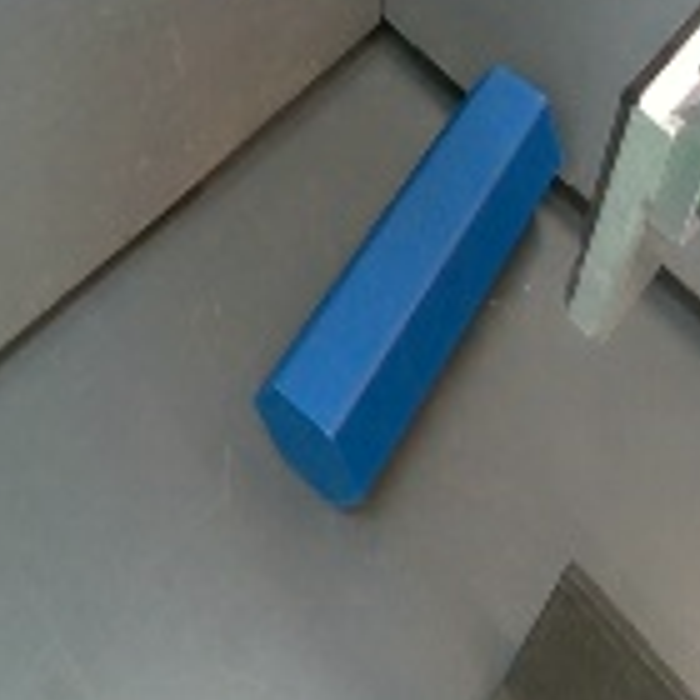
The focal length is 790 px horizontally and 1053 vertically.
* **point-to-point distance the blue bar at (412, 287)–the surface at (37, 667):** 16 cm
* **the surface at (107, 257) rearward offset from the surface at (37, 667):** 6 cm
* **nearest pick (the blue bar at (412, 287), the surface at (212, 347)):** the blue bar at (412, 287)
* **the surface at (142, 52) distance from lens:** 34 cm
